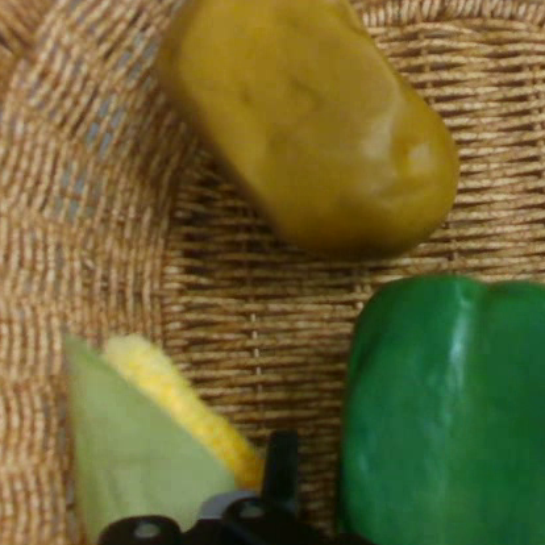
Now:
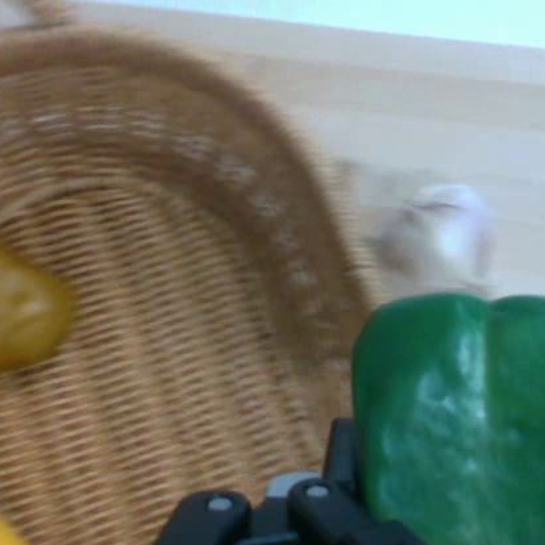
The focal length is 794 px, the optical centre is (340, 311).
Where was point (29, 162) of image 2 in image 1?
out of view
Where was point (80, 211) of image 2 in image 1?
[471, 48]
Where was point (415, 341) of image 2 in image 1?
moved
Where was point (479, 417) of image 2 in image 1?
moved
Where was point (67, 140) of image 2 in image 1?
out of view
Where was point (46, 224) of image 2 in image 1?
[413, 55]
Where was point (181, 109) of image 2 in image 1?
out of view
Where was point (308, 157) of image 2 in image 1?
out of view
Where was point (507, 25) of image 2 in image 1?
out of view
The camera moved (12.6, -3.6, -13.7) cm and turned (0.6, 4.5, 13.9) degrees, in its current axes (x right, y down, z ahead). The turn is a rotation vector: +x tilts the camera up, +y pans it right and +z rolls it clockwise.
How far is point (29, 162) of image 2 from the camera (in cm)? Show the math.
Match in image 1: out of view, so can't triangulate
Depth by eye ≈ 38.8 cm
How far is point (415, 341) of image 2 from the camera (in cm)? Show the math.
Match in image 1: it moved, so can't triangulate
Depth by eye ≈ 14.8 cm
